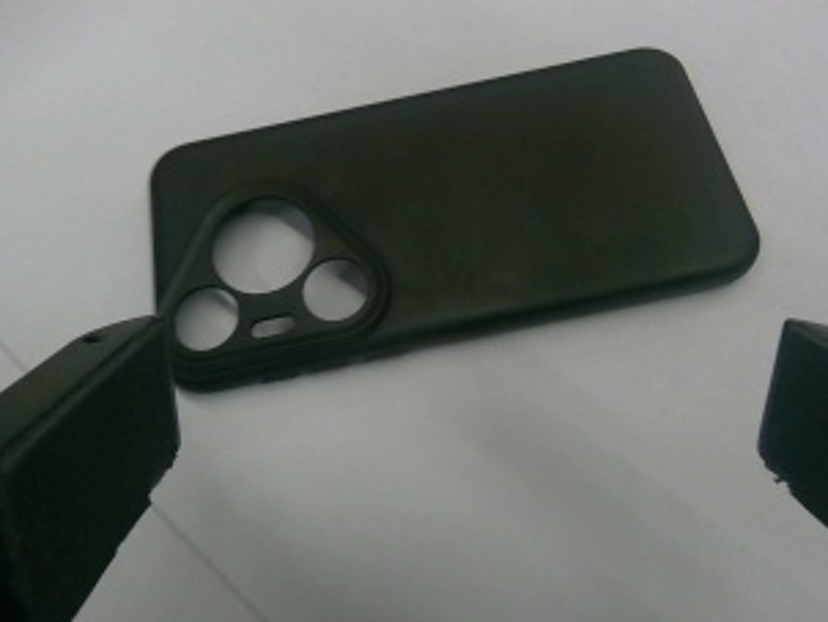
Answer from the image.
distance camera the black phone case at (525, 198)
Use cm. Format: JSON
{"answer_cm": 16.6}

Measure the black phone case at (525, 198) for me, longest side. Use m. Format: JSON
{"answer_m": 0.162}

